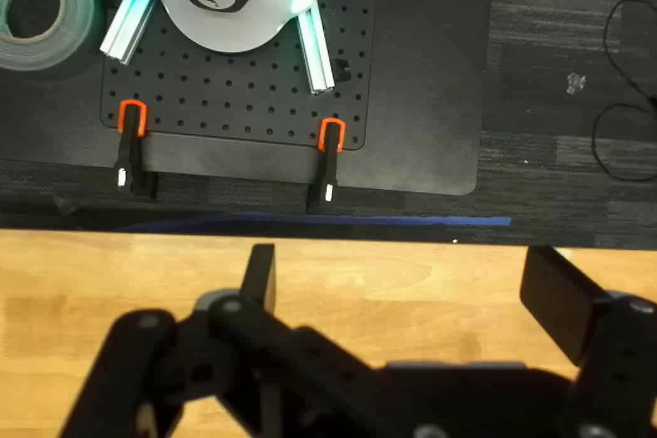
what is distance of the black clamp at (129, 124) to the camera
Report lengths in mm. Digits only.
580
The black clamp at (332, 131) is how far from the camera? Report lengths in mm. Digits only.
608
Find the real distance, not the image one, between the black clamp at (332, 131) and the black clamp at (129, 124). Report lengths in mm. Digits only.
257
